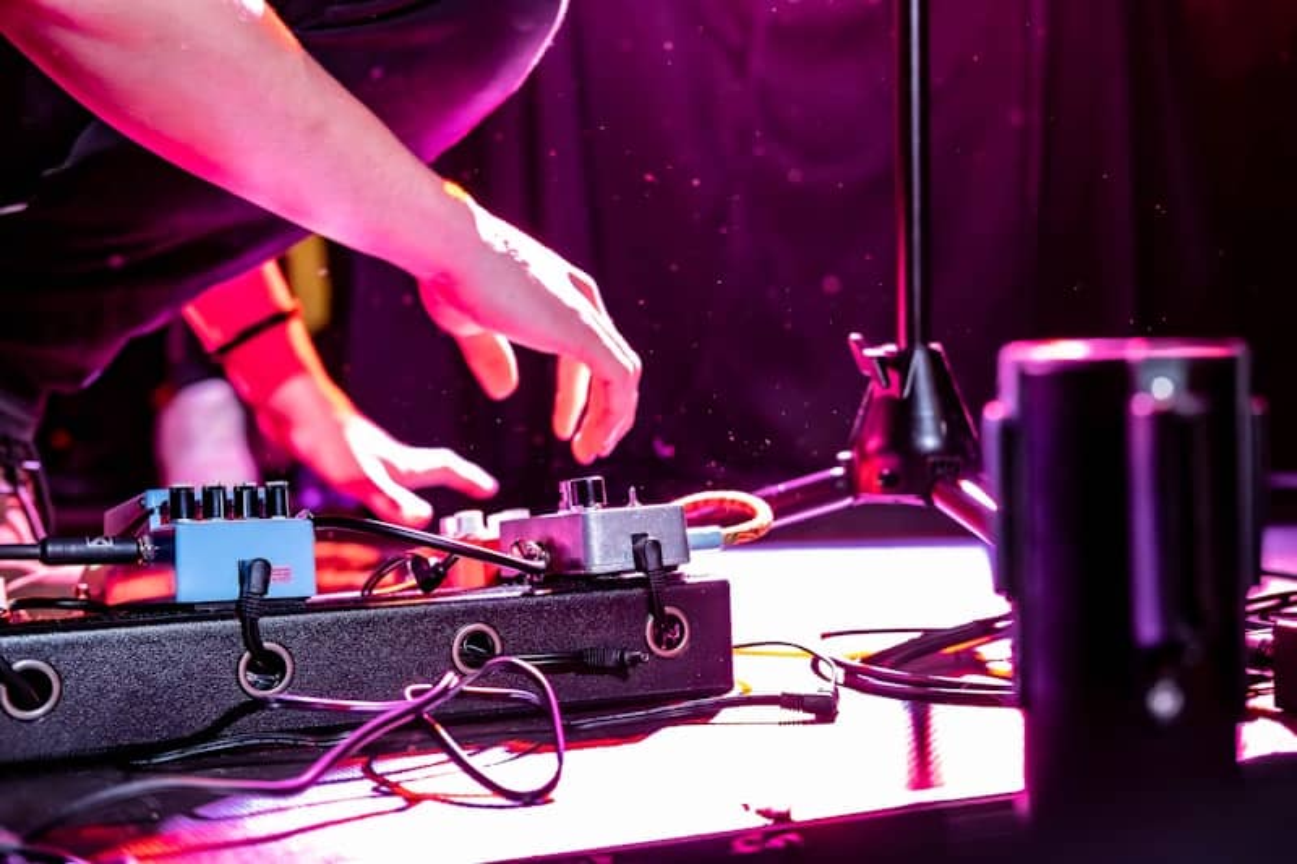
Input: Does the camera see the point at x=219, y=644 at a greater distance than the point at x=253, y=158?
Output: Nope.
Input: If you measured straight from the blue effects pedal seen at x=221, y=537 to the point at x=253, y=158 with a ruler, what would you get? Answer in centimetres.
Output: Approximately 29.9 cm.
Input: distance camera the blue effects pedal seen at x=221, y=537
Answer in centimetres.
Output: Approximately 109.3 cm.
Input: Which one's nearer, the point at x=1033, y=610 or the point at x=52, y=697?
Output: The point at x=1033, y=610.
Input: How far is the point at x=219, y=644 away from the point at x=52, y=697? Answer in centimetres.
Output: Approximately 8.7 cm.
